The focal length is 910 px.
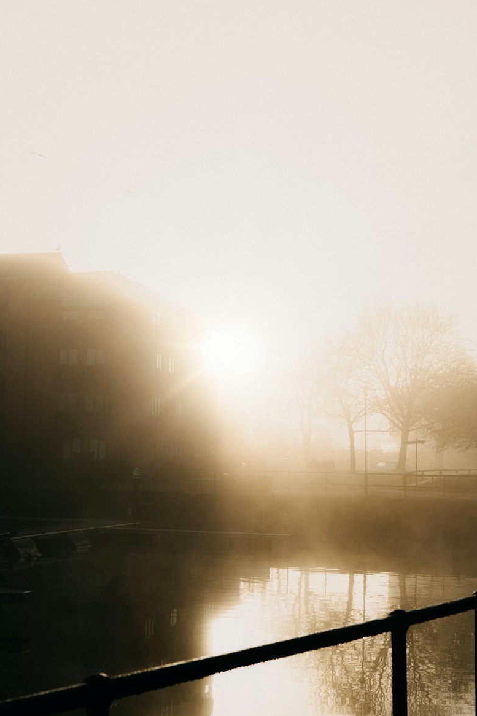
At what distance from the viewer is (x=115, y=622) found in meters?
20.7

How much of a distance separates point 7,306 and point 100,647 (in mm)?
47836

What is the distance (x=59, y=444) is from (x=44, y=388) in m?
3.94

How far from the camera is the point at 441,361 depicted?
66427 millimetres

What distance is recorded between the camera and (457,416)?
5884cm

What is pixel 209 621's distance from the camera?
2067 cm

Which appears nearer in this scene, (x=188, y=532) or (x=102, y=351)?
(x=188, y=532)

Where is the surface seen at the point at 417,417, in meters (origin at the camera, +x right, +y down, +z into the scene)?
(12.70, 4.21, 65.34)

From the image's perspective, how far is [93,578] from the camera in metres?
27.7

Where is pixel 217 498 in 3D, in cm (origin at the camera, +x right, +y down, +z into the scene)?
(-106, 687, 4504)

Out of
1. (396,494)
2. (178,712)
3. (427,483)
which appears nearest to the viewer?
(178,712)

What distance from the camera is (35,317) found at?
62516 mm

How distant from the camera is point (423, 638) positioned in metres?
19.0

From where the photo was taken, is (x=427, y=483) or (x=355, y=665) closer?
(x=355, y=665)

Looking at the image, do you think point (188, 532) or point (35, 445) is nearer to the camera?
point (188, 532)

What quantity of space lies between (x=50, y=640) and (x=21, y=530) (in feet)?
61.6

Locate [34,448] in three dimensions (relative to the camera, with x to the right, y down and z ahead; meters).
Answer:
(-13.49, 5.97, 60.33)

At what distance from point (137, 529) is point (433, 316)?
113 feet

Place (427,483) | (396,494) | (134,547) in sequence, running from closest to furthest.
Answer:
(134,547)
(396,494)
(427,483)

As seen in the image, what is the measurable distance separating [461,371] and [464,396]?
2.76 meters

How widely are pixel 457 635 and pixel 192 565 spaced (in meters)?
13.0

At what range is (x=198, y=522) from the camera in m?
44.3

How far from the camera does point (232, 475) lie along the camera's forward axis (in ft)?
176
